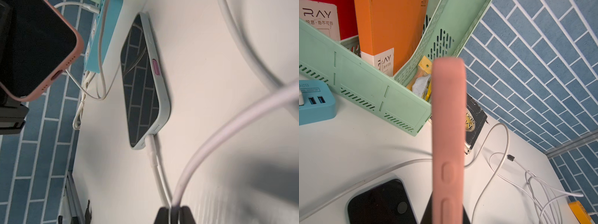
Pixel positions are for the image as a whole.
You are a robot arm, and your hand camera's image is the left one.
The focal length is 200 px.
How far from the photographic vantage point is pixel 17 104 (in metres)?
0.190

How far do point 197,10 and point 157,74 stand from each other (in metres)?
0.062

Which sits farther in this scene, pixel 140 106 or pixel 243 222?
pixel 140 106

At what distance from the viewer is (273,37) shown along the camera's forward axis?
9.1 centimetres

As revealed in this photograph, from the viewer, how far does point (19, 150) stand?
562 millimetres

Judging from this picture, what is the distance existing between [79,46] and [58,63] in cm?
2.2

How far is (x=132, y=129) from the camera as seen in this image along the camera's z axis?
0.703 feet

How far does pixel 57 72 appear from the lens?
0.171m

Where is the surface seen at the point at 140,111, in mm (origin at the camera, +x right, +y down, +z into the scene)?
(-7, -1, 200)

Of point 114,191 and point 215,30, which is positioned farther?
point 114,191

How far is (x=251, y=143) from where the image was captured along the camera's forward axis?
9.8 cm

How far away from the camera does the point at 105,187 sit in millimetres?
299

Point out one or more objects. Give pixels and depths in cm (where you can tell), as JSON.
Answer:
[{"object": "phone", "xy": [144, 78], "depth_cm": 20.1}, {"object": "white plug", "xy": [152, 148], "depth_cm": 17.8}, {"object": "cable", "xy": [280, 94]}]

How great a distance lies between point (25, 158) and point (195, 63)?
57.7 centimetres

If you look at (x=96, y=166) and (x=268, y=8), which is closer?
(x=268, y=8)

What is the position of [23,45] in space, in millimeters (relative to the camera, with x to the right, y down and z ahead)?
(-100, -51, 168)

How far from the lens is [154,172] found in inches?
6.75

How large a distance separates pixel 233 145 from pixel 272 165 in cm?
2.3
